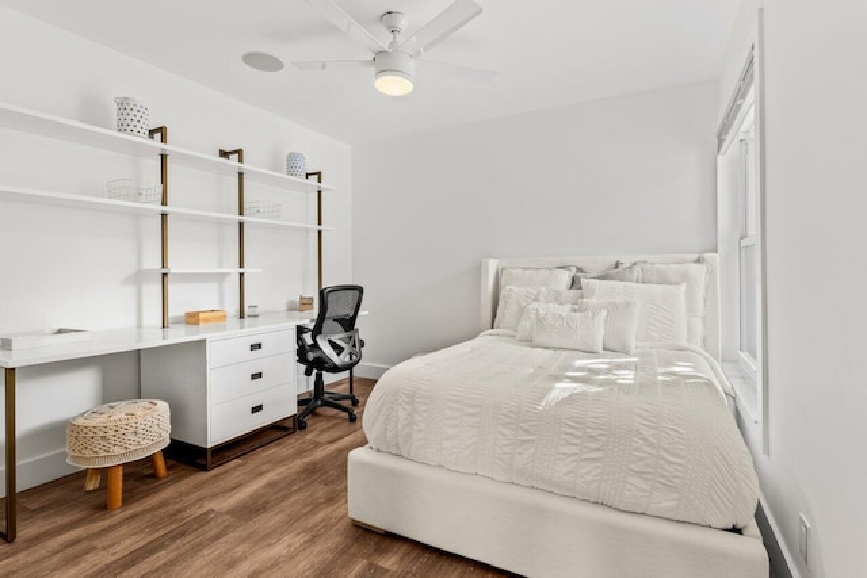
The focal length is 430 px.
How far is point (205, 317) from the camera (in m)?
2.935
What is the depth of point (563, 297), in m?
3.078
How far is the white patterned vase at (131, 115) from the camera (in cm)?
250.6
